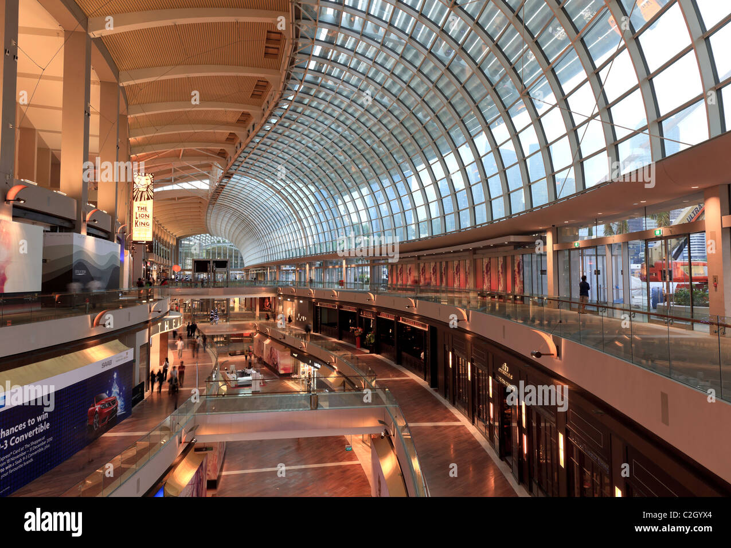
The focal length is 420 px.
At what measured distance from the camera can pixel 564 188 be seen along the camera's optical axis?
700 inches

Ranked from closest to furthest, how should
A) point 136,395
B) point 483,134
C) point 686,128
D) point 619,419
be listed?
point 619,419 < point 686,128 < point 136,395 < point 483,134

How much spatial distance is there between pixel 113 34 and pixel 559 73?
18.6m

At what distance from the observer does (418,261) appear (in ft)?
119

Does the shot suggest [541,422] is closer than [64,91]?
Yes

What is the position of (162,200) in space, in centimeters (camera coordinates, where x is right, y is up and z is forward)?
(-2633, 956, 5451)

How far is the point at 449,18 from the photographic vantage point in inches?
702

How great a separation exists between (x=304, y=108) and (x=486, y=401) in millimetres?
24409

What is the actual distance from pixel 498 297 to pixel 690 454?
27.7ft

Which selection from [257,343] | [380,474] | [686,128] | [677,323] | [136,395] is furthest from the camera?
[257,343]

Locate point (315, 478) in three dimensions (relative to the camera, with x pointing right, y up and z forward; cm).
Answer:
(-208, -846, 1734)

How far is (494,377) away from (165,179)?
40191mm

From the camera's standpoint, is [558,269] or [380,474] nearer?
[380,474]

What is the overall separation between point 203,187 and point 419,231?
30941mm

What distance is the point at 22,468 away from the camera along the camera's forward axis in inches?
365

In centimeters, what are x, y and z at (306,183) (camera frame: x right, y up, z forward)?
(-658, 1008, 4679)

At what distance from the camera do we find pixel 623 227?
15.7 meters

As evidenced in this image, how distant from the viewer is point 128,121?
2581cm

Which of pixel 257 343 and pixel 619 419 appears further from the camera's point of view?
pixel 257 343

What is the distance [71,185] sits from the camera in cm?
1601

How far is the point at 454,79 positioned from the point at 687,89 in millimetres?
11328

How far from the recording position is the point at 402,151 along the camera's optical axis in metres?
29.4

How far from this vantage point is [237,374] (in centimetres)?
2907
